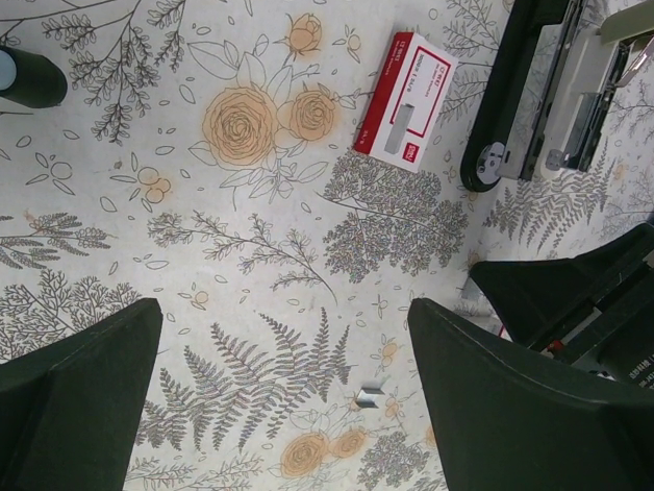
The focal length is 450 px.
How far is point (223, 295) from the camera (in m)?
0.251
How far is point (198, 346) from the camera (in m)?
0.255
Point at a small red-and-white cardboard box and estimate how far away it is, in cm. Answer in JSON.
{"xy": [412, 89], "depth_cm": 24.4}
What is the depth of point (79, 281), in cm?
21.2
